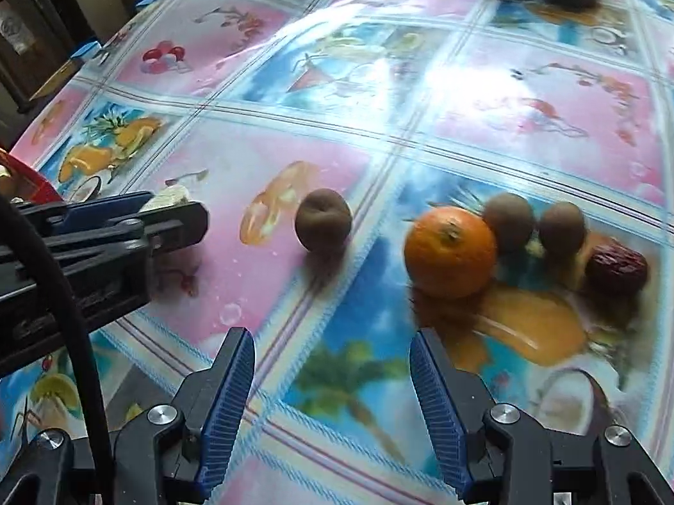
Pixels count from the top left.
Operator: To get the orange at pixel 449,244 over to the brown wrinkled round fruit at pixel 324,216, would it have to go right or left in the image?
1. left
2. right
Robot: 1.
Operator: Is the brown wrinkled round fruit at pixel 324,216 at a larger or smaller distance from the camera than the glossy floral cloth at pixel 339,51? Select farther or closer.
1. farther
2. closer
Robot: 2.
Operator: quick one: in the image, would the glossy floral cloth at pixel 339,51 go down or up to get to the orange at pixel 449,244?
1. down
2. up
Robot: 1.
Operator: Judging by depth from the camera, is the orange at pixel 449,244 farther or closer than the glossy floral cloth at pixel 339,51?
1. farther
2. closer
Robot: 2.
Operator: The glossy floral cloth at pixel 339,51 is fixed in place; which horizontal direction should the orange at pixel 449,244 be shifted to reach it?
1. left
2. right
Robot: 1.
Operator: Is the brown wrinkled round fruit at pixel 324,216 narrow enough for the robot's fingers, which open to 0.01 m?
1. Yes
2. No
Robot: 2.
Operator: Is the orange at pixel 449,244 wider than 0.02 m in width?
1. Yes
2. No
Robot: 1.
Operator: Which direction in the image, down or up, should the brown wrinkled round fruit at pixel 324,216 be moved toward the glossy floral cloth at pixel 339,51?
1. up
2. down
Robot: 1.
